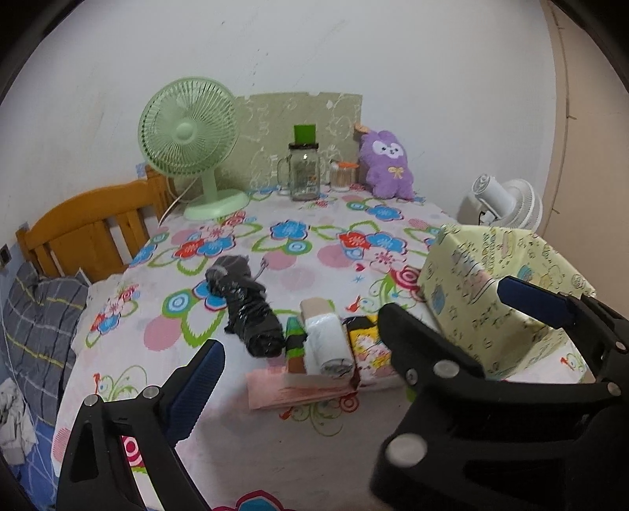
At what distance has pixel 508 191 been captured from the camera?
2.071 ft

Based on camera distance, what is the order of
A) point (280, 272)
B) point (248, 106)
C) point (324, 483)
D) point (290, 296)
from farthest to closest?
point (248, 106)
point (280, 272)
point (290, 296)
point (324, 483)

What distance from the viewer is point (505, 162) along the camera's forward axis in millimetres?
705

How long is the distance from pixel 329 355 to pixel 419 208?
499 mm

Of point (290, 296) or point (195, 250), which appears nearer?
point (290, 296)

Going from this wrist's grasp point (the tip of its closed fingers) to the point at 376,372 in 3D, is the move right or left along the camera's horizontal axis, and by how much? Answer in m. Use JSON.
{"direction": "right", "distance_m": 0.050}

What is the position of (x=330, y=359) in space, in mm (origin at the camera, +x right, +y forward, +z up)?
(9, 167, -61)

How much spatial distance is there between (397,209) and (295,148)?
0.275 meters

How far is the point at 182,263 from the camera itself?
14.09 inches

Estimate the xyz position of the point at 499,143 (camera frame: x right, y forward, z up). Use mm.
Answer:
(732, 654, 526)

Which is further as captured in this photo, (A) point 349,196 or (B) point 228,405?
(A) point 349,196

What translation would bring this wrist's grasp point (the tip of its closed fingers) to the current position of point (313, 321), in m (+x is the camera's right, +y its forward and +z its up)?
(-0.003, 0.075, -0.005)

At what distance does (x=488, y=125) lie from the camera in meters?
0.611

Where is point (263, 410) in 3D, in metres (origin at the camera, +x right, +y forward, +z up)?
(-0.045, 0.180, -0.116)

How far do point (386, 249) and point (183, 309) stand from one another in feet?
1.047

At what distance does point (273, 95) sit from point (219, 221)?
0.378 m

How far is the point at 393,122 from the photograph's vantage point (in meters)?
0.601

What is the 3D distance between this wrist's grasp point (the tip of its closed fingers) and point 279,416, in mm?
100

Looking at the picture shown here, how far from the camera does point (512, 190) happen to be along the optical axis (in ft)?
2.021

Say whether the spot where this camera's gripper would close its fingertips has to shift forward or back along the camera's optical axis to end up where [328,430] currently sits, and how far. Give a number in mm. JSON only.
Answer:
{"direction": "forward", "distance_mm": 36}

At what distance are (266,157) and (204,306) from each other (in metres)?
0.498

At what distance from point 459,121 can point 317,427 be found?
92.6 cm

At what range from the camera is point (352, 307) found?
28.2 cm

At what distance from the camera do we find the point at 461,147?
66.4cm

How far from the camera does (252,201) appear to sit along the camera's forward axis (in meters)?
0.581

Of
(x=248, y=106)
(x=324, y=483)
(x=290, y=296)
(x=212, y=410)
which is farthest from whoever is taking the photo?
(x=248, y=106)

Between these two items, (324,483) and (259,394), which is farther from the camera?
(259,394)
